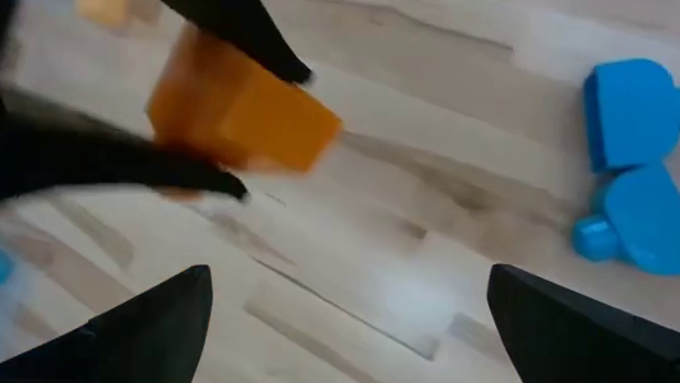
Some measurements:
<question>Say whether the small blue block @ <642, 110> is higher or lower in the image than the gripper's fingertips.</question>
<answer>higher</answer>
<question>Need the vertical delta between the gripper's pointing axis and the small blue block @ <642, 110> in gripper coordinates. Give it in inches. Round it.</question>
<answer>up: 1 inch</answer>
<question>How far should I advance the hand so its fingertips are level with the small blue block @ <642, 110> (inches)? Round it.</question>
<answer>roughly 6 inches</answer>
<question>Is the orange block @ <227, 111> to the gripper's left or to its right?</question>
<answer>left</answer>
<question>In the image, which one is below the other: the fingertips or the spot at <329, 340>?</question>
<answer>the spot at <329, 340></answer>
